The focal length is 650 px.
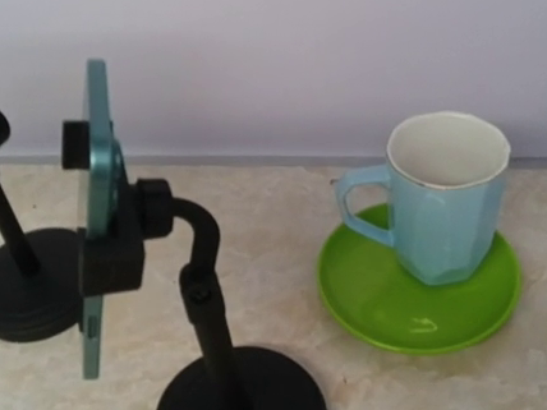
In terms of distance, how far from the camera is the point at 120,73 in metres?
0.601

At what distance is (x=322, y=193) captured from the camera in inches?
22.59

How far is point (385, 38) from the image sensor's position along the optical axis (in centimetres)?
54.1

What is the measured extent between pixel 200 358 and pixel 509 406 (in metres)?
0.210

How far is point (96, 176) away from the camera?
0.738 ft

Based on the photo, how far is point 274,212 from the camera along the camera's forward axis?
56.1 centimetres

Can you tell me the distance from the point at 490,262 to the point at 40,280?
1.143 feet

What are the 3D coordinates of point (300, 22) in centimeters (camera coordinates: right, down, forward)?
(2.3, -15.5, 54.1)

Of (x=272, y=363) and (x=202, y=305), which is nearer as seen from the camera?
(x=202, y=305)

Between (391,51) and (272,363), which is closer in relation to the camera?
(272,363)

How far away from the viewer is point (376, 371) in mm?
435

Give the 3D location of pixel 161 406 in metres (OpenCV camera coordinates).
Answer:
(-0.074, 0.133, 0.420)

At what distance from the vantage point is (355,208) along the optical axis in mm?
556

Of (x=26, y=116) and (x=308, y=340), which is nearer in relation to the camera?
(x=308, y=340)

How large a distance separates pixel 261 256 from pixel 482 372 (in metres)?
0.197

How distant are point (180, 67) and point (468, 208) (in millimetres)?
307

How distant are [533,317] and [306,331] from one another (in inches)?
6.59

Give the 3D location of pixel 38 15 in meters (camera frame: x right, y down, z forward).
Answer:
(-0.216, -0.171, 0.568)

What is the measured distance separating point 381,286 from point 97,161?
1.003 ft

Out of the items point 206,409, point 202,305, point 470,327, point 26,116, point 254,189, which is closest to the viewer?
point 202,305

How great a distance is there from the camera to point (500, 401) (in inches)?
15.94

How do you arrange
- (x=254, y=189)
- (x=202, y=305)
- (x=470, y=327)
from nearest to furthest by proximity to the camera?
1. (x=202, y=305)
2. (x=470, y=327)
3. (x=254, y=189)

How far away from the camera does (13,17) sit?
1.878 ft
